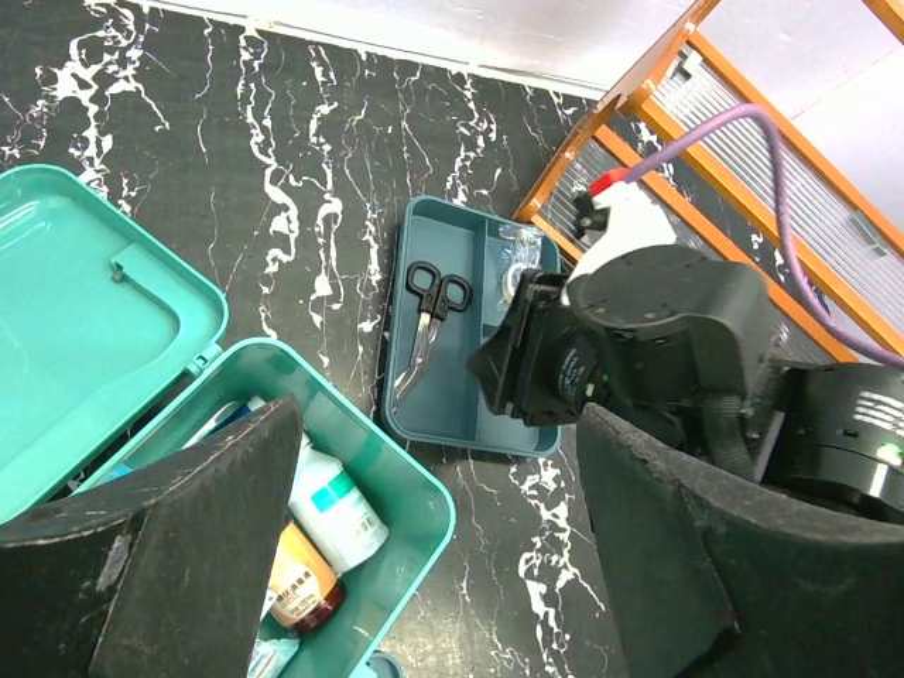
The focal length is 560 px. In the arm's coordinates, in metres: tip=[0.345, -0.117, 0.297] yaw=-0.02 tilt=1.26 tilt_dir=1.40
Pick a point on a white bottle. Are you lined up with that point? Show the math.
White bottle: at (334, 514)
Going straight down, the gripper lands at: (271, 494)
Gap right in the picture: about 0.033 m
Gap up in the picture: about -0.014 m
Picture right, in the arm's axes = (cos(yaw), sin(yaw)) = (cos(-0.02), sin(-0.02)) = (1.000, -0.020)
Picture up, in the arm's axes = (-sin(yaw), cos(yaw)) = (0.020, 1.000)
Move = gap right * picture right + gap up * picture up = 0.033 * (1.000, -0.020) + (-0.014) * (0.020, 1.000) = (0.033, -0.015) m
Goal = tip + move = (0.345, -0.117) + (0.033, -0.015) = (0.378, -0.132) m
Length of the move = sqrt(0.033^2 + (-0.015)^2) = 0.036 m
Lined up (within 0.02 m)? 0.036 >= 0.02, so no
